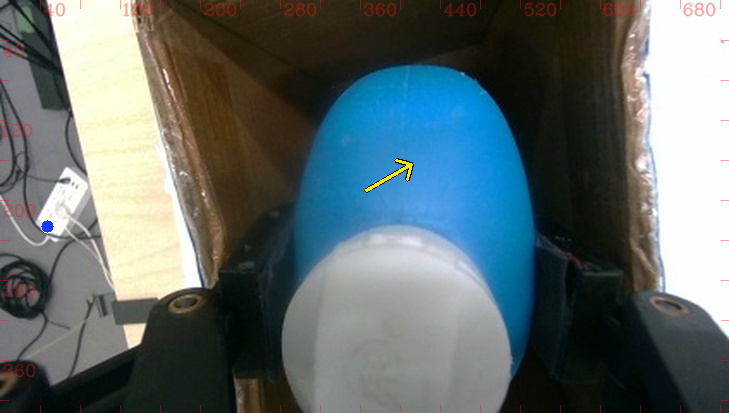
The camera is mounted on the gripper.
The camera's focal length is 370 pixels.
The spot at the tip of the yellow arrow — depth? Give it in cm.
about 7.8 cm
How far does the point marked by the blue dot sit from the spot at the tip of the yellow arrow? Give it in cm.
about 139.0 cm
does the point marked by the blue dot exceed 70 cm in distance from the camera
yes
